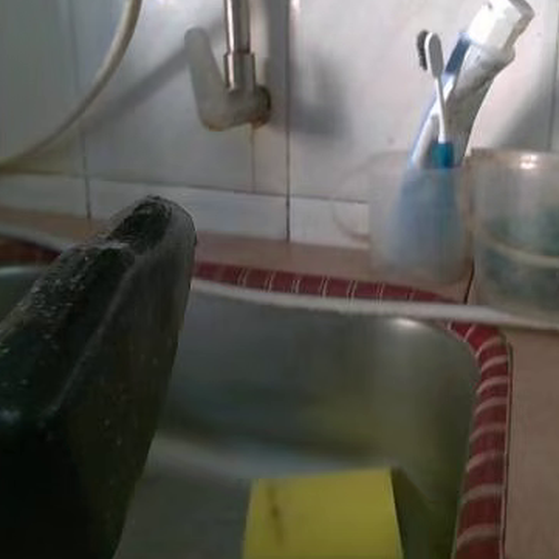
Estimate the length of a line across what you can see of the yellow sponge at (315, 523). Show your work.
Actual span ≈ 9.3 cm
Edges: (246, 523), (397, 523)
Span in the image = 397 - 246 = 151 px
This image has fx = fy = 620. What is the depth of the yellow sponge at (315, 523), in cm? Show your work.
Distance from the camera = focal length × actual span / span in the image = 620 × 9.3 / 151 = 38.2 cm
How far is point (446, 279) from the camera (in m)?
0.405
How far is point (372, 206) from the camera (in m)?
0.419
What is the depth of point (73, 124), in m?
0.532
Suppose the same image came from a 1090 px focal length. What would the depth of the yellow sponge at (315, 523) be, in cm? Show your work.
Distance from the camera = focal length × actual span / span in the image = 1090 × 9.3 / 151 = 67.1 cm
